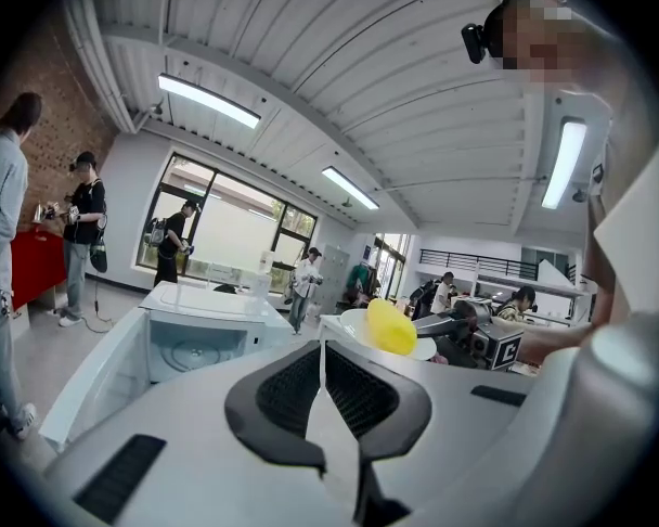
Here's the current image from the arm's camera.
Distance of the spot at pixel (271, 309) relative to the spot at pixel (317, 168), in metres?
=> 2.684 metres
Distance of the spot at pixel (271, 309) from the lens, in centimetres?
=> 63.3 centimetres
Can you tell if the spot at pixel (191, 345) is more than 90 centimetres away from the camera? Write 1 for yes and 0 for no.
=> 0
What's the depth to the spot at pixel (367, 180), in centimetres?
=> 257.5 centimetres
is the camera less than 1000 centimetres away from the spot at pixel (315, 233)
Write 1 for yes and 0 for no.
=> 1
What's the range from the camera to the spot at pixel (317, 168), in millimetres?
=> 2596 millimetres
